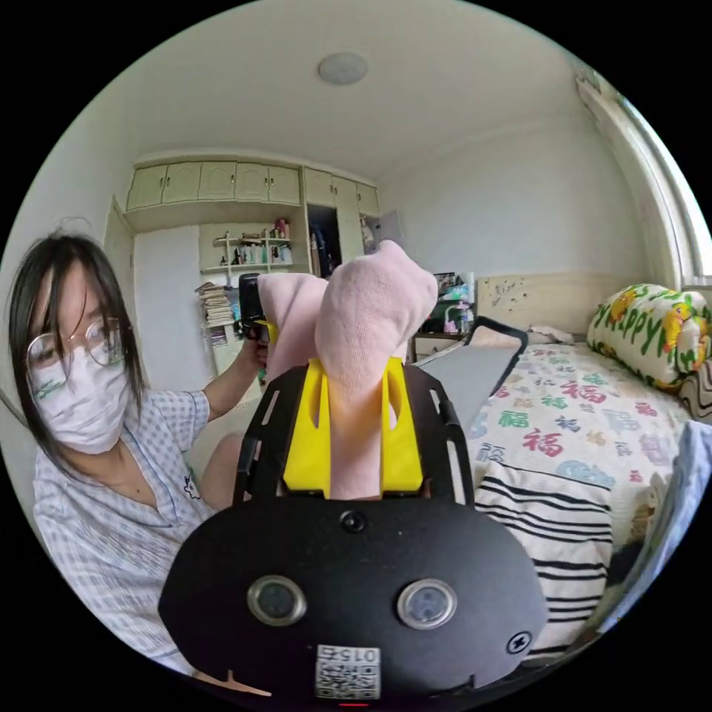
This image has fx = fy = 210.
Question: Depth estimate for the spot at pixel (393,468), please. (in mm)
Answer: 62

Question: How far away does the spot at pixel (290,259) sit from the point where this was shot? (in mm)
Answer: 2587

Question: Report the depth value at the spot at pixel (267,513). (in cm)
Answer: 4.4

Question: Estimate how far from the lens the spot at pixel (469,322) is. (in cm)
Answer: 201.9

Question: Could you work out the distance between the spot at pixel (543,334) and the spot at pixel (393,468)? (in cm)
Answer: 200.2

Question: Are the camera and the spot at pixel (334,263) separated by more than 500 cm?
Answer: No.

